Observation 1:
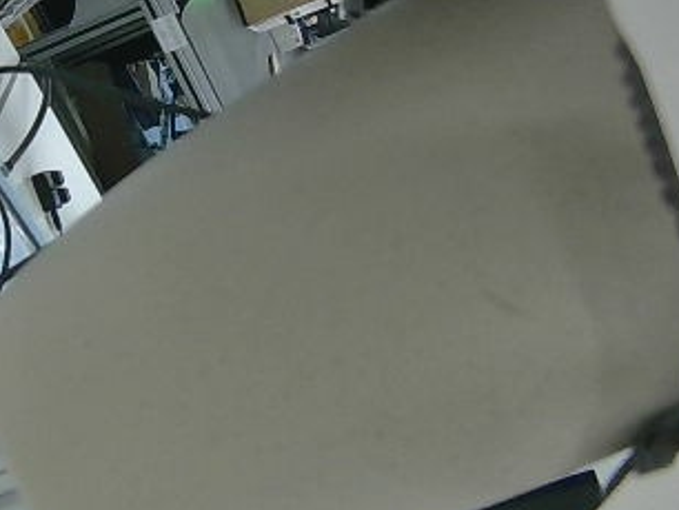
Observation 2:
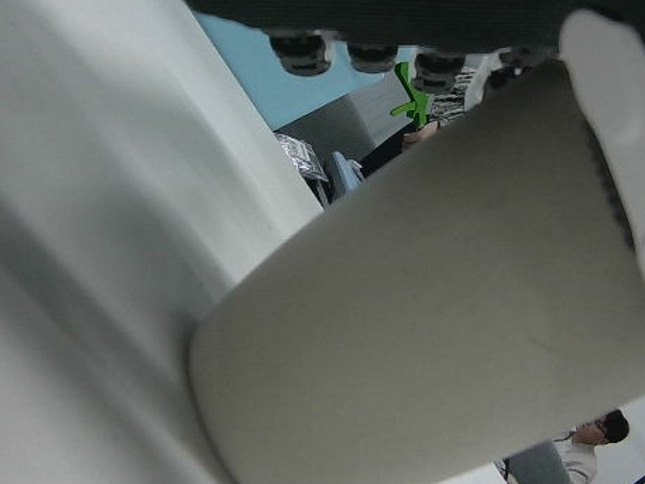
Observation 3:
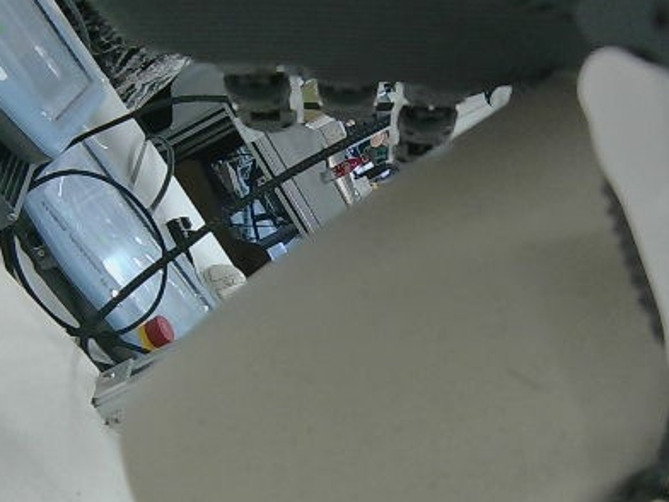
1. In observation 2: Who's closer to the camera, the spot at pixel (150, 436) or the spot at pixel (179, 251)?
Should be the spot at pixel (150, 436).
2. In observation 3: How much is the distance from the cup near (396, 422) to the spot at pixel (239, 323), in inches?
The distance is about 1.2 inches.
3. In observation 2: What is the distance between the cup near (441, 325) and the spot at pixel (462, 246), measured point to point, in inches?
Close to 0.6 inches.
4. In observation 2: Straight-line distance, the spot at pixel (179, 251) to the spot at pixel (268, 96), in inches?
I get 11.2 inches.
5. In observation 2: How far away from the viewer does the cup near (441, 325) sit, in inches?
Its depth is about 4.4 inches.
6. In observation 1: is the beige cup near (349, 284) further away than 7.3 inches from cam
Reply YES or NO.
NO.
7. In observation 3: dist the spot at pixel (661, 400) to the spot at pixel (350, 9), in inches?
I'd say 2.5 inches.
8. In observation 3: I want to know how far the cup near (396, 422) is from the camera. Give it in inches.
The depth is 4.3 inches.
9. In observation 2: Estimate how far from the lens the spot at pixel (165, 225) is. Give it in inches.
I'd say 7.5 inches.
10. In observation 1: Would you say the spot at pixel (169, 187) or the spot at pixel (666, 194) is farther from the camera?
The spot at pixel (169, 187), it's more distant.
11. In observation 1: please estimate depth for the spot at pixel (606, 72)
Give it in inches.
About 4.1 inches from the camera.
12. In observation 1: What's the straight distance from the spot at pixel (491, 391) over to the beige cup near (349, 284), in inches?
Straight line: 0.7 inches.
